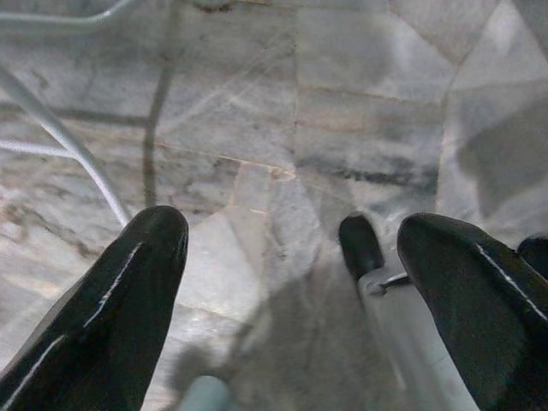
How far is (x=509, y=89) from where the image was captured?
0.62 metres

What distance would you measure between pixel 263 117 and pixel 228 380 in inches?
20.69

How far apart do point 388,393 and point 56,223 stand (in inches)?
30.08

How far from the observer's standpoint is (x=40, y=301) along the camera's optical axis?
0.76m

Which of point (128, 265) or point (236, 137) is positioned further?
point (236, 137)

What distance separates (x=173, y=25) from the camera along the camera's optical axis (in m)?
0.70

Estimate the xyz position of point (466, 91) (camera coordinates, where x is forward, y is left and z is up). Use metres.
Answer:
(0.628, -0.351, 0.212)

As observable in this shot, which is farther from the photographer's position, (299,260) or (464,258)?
(299,260)

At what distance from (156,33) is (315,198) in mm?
471

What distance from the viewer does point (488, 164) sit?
2.043 feet

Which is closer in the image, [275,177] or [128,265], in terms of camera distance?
[128,265]

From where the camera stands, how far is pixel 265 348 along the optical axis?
26.56 inches

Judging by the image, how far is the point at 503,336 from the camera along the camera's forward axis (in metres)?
0.06

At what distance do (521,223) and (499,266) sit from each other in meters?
0.68

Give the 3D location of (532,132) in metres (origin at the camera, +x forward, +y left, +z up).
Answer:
(0.614, -0.462, 0.134)

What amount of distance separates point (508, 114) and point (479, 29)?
0.17 metres

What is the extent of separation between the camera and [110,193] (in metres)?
0.63

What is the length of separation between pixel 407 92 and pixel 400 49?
0.08 metres

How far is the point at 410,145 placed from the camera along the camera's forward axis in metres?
0.64

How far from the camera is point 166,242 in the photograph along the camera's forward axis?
82mm

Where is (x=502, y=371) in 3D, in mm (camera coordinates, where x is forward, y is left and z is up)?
(64, -42, -31)
